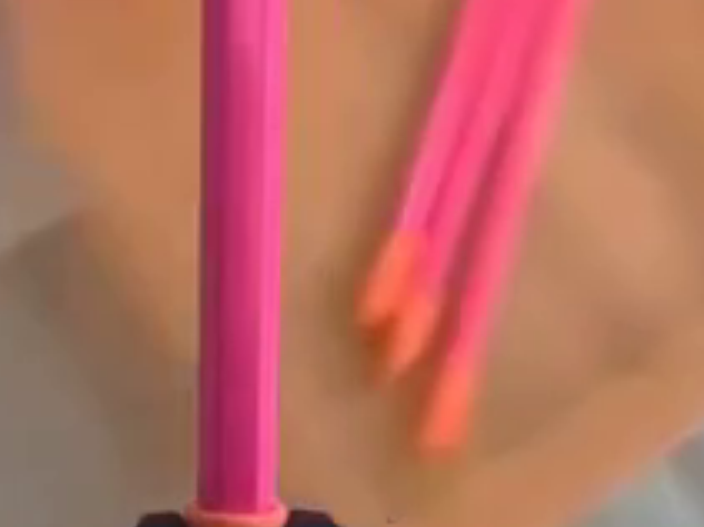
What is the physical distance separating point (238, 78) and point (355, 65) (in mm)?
235

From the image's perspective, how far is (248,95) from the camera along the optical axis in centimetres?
10.1

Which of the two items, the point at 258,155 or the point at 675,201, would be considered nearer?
the point at 258,155

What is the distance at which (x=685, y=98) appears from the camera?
0.367 meters

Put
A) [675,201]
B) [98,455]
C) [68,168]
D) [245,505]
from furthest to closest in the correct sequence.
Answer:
[675,201], [68,168], [98,455], [245,505]

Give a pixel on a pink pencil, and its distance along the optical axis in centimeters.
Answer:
(241,111), 10.0 centimeters

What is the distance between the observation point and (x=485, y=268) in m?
0.318

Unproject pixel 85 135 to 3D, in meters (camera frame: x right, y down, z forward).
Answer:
(-0.074, -0.036, 0.294)

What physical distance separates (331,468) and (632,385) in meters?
0.095

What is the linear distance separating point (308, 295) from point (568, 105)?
0.106 meters

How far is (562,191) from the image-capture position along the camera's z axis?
0.342 m

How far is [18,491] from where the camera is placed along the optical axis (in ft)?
0.845

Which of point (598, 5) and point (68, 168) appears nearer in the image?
point (68, 168)

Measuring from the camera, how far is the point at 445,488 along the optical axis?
0.299m

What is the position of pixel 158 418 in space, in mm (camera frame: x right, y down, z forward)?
(-51, 40, 277)

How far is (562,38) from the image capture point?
0.351 m

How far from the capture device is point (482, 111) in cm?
33.4

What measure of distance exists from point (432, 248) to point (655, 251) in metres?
0.074
